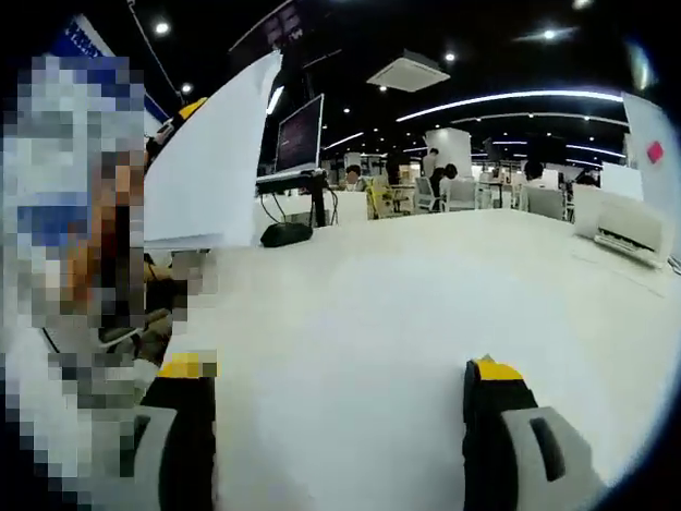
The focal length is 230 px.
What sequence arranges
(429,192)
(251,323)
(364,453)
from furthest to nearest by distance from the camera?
1. (429,192)
2. (251,323)
3. (364,453)

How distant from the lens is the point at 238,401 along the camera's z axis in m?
0.105

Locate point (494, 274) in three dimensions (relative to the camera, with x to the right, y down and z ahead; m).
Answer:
(0.190, 0.022, 0.238)

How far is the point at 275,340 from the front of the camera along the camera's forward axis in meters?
0.163

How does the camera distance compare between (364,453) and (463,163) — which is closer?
(364,453)

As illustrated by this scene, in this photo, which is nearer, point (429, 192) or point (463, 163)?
point (429, 192)

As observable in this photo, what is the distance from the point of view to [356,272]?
0.908 ft

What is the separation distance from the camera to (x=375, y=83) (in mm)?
2799

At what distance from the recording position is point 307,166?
64.2cm

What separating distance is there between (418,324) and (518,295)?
0.124 meters

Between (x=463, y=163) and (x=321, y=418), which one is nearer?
(x=321, y=418)

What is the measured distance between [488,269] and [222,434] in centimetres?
31.6

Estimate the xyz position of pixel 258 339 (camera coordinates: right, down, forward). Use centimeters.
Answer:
(-6.4, 6.6, 16.3)

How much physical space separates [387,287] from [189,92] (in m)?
4.179

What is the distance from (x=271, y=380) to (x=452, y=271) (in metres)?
0.232

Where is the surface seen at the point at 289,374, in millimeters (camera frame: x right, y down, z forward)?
(-32, 75, 129)

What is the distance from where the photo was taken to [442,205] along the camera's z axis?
293.2 centimetres

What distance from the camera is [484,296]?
0.194 metres

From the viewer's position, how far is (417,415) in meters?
0.092

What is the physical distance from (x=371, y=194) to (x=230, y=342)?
2518 mm

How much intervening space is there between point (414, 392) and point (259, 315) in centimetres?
14.9

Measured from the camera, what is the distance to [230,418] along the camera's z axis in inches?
3.61

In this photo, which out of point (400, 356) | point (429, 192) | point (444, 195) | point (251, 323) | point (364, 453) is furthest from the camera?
point (429, 192)
